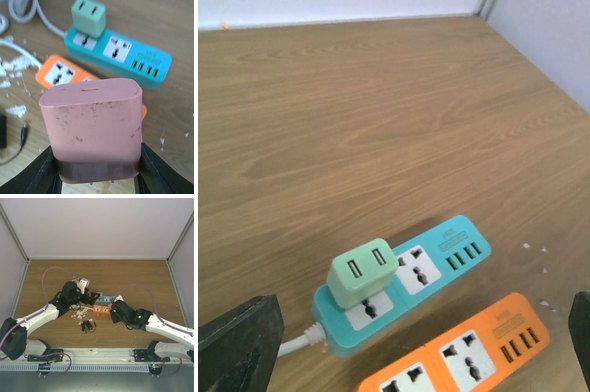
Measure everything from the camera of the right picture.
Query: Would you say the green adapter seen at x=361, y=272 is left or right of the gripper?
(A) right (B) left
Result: B
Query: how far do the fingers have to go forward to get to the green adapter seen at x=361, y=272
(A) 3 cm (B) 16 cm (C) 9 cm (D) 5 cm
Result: C
